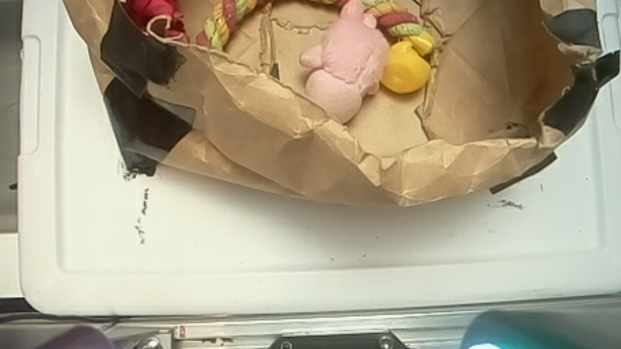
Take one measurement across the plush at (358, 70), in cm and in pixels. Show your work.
True span ≈ 4.5 cm
Opposite edges: (322, 39), (378, 87)
Span in pixels = √((378 − 322)² + (87 − 39)²) = 74 px
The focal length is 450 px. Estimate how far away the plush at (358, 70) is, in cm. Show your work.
Depth = focal length × true span / span in pixels = 450 × 4.5 / 74 = 27.4 cm
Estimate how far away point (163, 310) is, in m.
0.289
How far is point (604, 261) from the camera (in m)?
0.283
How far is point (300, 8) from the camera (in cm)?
30.3
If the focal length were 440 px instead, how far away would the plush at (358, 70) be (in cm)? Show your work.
Depth = focal length × true span / span in pixels = 440 × 4.5 / 74 = 26.8 cm
